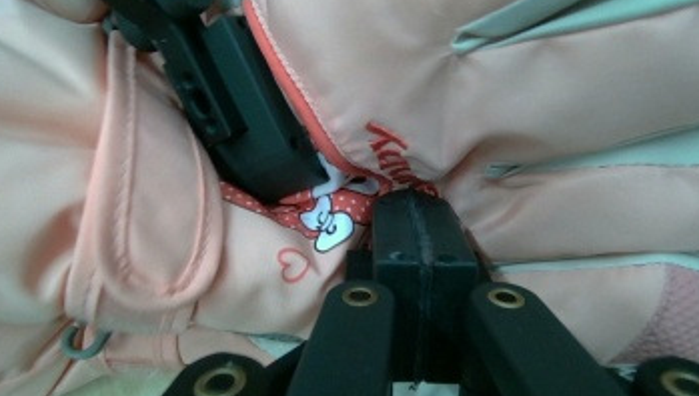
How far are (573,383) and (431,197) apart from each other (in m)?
0.054

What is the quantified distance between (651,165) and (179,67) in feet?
0.342

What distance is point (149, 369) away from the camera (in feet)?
0.353

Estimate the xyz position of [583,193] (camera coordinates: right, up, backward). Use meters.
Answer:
(0.047, 0.001, -0.085)

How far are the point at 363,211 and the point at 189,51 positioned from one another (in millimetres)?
55

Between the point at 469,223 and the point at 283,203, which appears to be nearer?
the point at 469,223

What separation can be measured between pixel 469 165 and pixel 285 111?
0.048 metres

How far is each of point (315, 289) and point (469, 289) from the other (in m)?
0.037

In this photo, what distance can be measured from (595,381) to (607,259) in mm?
47

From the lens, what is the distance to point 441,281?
74 mm

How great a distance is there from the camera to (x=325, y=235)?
10.1 cm

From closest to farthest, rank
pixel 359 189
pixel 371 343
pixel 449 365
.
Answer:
1. pixel 371 343
2. pixel 449 365
3. pixel 359 189

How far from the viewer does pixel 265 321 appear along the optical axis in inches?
3.87

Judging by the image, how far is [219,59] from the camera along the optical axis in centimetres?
10.6

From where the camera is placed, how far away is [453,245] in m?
0.078

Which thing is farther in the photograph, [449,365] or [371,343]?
[449,365]

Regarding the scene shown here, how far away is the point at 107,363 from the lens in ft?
0.352

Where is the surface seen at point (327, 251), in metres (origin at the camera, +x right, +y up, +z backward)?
(-0.005, -0.012, -0.099)

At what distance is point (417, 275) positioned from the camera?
0.074m

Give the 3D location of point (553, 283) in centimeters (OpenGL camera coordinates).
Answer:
(4.3, -1.8, -9.0)

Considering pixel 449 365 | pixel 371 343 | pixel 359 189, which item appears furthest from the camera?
pixel 359 189

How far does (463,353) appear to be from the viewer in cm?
7.5
